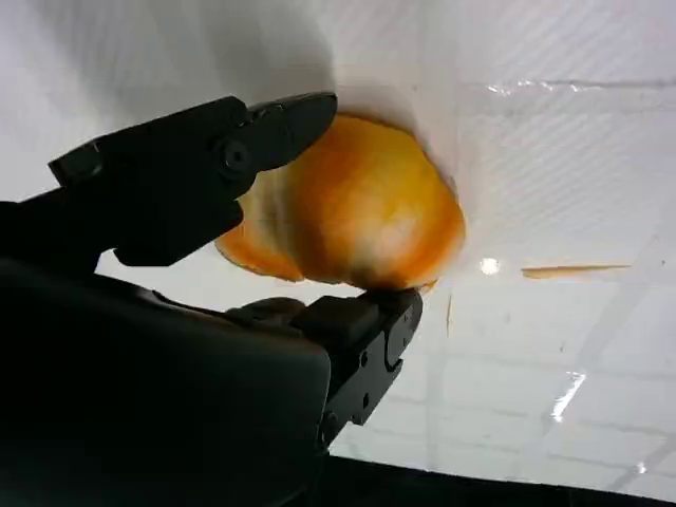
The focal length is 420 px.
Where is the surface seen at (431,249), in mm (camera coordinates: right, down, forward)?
(34, -3, 152)

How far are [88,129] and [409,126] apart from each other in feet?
0.483

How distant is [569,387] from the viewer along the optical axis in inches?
10.92

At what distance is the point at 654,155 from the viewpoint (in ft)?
0.467

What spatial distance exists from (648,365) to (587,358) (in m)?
0.032

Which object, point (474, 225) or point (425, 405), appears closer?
point (474, 225)

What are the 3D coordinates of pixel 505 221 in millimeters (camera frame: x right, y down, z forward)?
(72, -16, 179)

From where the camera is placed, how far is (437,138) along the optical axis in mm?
156

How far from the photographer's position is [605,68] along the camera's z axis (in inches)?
4.94

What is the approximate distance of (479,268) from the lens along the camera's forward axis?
8.07 inches

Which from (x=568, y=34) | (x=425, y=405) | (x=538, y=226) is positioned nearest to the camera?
(x=568, y=34)

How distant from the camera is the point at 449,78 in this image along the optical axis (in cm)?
13.8

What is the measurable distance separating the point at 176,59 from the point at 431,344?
214mm

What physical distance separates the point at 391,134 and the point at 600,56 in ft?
0.217

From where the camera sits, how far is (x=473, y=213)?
0.588 feet

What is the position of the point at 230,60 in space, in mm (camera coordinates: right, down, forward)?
(-39, -72, 150)

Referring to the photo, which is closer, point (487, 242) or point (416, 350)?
point (487, 242)

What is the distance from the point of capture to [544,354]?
0.825 feet

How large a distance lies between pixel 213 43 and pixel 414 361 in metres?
0.233

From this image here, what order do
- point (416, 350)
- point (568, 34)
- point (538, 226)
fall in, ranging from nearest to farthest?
point (568, 34) → point (538, 226) → point (416, 350)

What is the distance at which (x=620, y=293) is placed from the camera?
197mm

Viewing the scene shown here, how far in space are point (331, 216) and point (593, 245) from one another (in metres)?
0.123
